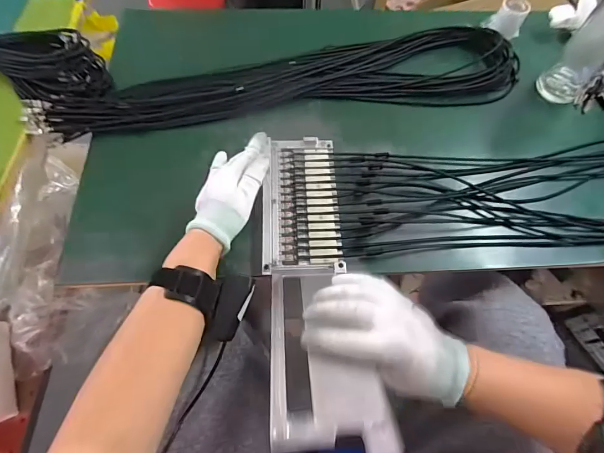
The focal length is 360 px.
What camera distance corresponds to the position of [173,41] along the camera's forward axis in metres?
0.589

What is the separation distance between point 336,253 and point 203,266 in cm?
16.0

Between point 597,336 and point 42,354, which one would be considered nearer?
point 42,354

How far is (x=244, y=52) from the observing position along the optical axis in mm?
659

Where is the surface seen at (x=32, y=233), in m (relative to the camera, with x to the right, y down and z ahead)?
(-0.542, 0.014, 0.722)

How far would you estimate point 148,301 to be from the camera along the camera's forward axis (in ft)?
1.119

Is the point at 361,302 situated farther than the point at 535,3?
No

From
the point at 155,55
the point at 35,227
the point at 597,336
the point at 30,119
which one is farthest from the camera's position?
the point at 597,336

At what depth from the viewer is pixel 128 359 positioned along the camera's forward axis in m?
0.307

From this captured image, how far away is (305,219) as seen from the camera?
18.13 inches

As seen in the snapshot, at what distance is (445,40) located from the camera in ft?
1.965

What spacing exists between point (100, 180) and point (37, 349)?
0.405 metres

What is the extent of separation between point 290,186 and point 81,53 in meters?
0.374

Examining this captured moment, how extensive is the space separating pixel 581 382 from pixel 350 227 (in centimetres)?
26.9

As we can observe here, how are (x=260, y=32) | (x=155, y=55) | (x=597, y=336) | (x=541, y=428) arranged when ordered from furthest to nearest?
1. (x=597, y=336)
2. (x=260, y=32)
3. (x=155, y=55)
4. (x=541, y=428)

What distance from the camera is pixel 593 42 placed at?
536 millimetres

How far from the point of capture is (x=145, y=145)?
0.568m

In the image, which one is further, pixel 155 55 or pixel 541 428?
pixel 155 55

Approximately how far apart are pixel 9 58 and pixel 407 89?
0.600m

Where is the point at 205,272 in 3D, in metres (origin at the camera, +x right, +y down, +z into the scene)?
(-0.101, 0.048, 0.374)

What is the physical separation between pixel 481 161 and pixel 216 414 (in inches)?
19.32

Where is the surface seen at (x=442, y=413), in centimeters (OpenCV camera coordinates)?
(15.5, 20.7, 39.7)

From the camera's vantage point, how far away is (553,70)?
566mm
